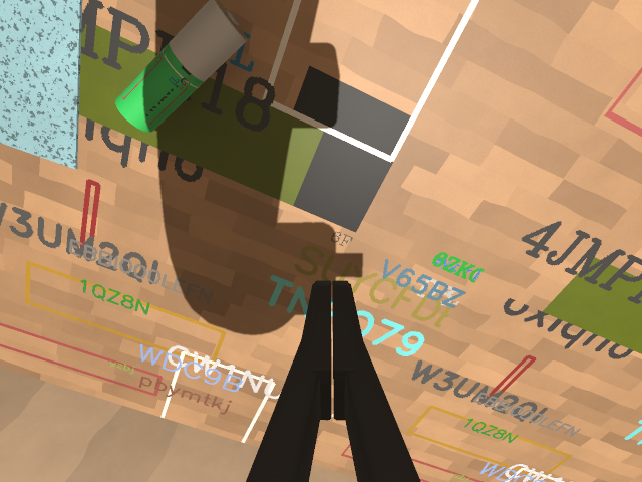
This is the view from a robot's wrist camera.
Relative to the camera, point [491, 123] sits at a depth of 16.7 cm.
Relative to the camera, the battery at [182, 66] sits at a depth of 14.4 cm.
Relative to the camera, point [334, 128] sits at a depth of 17.1 cm.
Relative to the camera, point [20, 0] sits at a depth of 15.2 cm.
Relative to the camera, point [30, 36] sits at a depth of 15.8 cm.
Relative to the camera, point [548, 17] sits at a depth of 14.7 cm.
